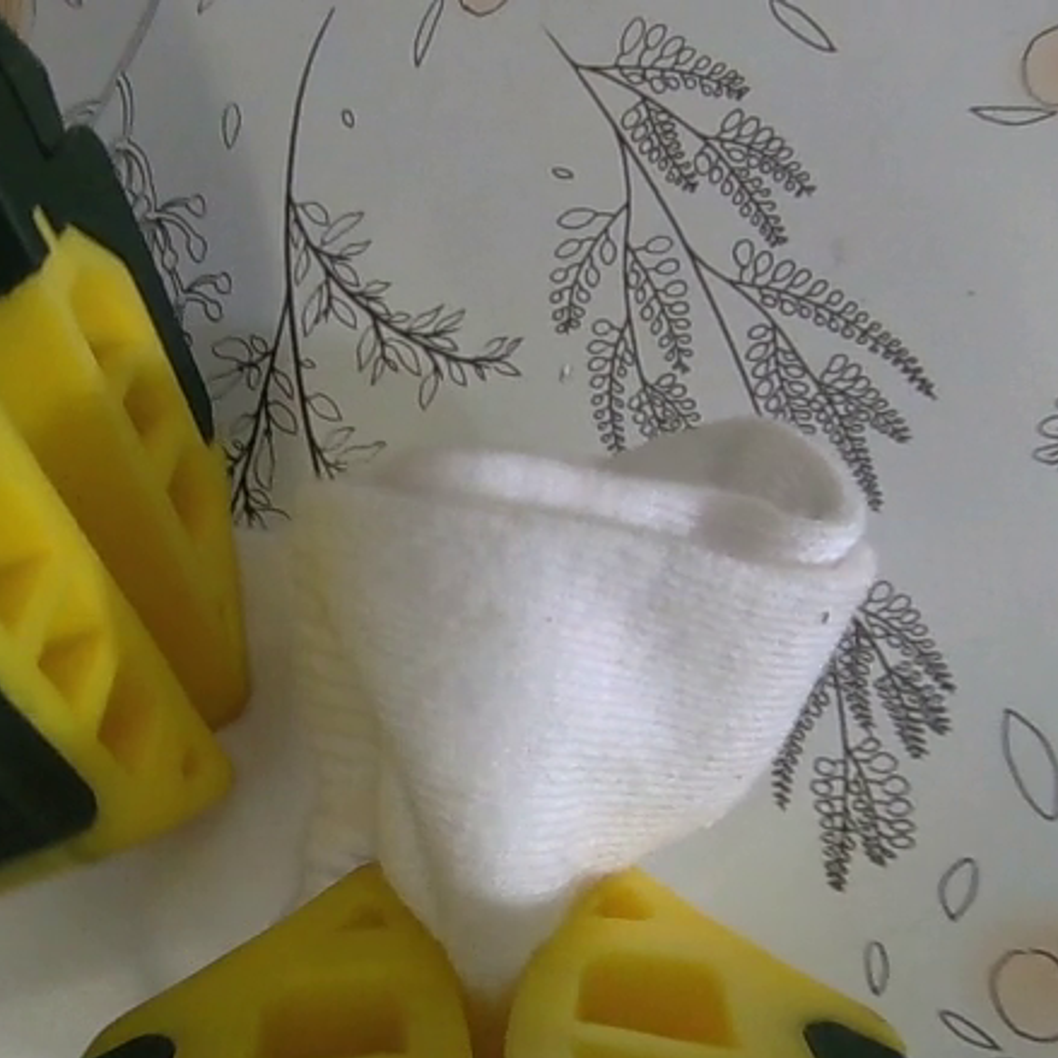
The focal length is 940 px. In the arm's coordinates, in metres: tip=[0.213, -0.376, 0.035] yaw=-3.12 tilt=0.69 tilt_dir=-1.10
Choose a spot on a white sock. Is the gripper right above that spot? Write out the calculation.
White sock: at (584, 654)
Spot straight below the gripper: (541, 893)
Offset right in the image ~ 0.013 m
Offset up in the image ~ 0.025 m
Image right, in the arm's axes = (cos(yaw), sin(yaw)) = (cos(-3.12), sin(-3.12)) = (-1.000, -0.022)
Image up, in the arm's axes = (-sin(yaw), cos(yaw)) = (0.022, -1.000)
Move = offset right * image right + offset up * image up = 0.013 * (-1.000, -0.022) + 0.025 * (0.022, -1.000) = (-0.012, -0.025) m
New position = tip + move = (0.213, -0.376) + (-0.012, -0.025) = (0.201, -0.401) m
Distance to move = sqrt((-0.012)**2 + (-0.025)**2) = 0.028 m
Lined up (within 0.02 m)? 0.028 >= 0.02, so no
